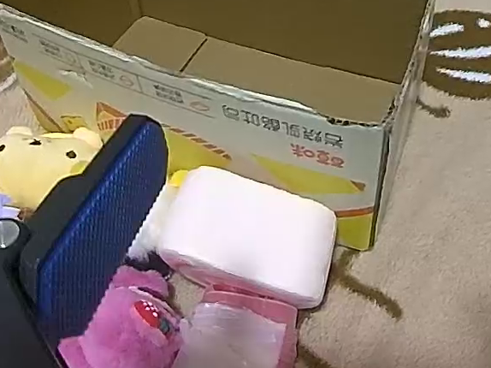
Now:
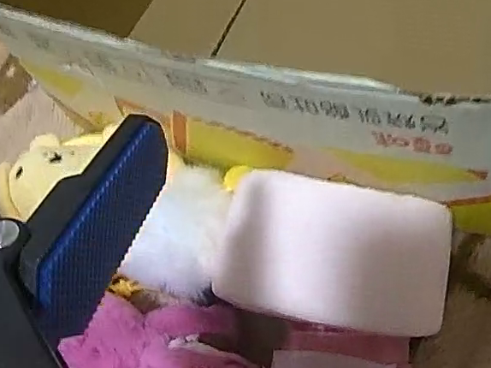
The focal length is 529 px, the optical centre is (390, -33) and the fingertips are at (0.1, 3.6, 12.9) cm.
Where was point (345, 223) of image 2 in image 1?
[262, 211]
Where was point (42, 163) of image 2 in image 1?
[22, 144]
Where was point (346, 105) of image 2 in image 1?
[279, 120]
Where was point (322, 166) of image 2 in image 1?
[249, 170]
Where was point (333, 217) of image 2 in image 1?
[253, 206]
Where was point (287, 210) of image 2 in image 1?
[220, 197]
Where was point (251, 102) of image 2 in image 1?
[214, 113]
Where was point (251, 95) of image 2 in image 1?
[215, 107]
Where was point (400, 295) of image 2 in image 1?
[295, 269]
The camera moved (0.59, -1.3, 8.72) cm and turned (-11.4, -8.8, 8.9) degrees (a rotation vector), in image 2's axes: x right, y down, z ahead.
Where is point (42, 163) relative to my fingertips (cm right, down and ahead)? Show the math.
Match in image 1: (22, 144)
Lens distortion: significant, but it mostly cancels in the depth
Corrected for the turn = (22, 144) rotated by (11.4, 8.8, -8.9) degrees = (165, 65)
Parallax in x = 165 - 42 = 123 px
Pixels from centre = 165 - 390 = -225 px
Depth = (focal length · move right - pixels from centre · move ahead) / parallax = (529 · 0.59 - (-225) · 8.72) / 123 = (312.11 - (-1962)) / 123 = 2274.11 / 123 = 18.5 cm
Right of the camera ≈ -15.4 cm
Down from the camera ≈ 8.7 cm
From the fingertips = (right, down, depth) - fingertips = (-15.4, 8.7, 18.5) - (0.1, 3.6, 12.9) = (-15.5, 5.1, 5.6) cm
Between the fingers? no
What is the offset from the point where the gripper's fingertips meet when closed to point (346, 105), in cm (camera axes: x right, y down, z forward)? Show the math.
Match in image 1: (279, 120)
Lens distortion: too large to triangulate
Depth ≈ 14.2 cm
Right of the camera = (x - centre x) · depth / focal length = (346 - 390) · 14.2 / 529 = -1.2 cm
Down from the camera = (y - centre y) · depth / focal length = (105 - (-33)) · 14.2 / 529 = 3.7 cm
From the fingertips = (right, down, depth) - fingertips = (-1.2, 3.7, 14.2) - (0.1, 3.6, 12.9) = (-1.3, 0.1, 1.3) cm
Between the fingers? maybe
